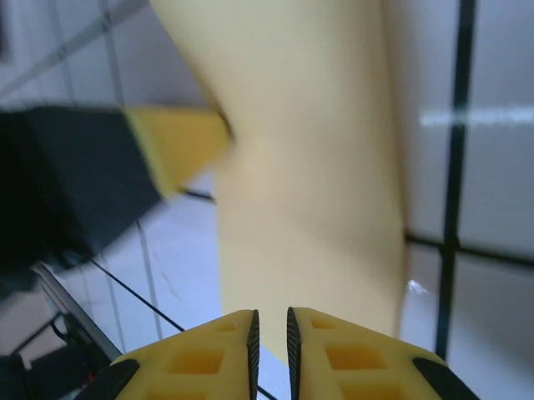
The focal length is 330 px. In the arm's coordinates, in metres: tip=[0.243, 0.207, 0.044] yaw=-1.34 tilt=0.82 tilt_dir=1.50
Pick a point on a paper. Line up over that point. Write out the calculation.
Paper: at (309, 192)
Spot straight below the gripper: (344, 282)
Offset right in the picture ≈ -0.014 m
Offset up in the picture ≈ 0.030 m
Picture right, in the arm's axes = (cos(yaw), sin(yaw)) = (cos(-1.34), sin(-1.34)) = (0.229, -0.973)
Picture up, in the arm's axes = (-sin(yaw), cos(yaw)) = (0.973, 0.229)
Move = offset right * picture right + offset up * picture up = -0.014 * (0.229, -0.973) + 0.030 * (0.973, 0.229) = (0.026, 0.020) m
Goal = tip + move = (0.243, 0.207) + (0.026, 0.020) = (0.269, 0.227) m
Length of the move = sqrt(0.026^2 + 0.020^2) = 0.033 m
Already lined up (within 0.02 m)? 0.033 >= 0.02, so no
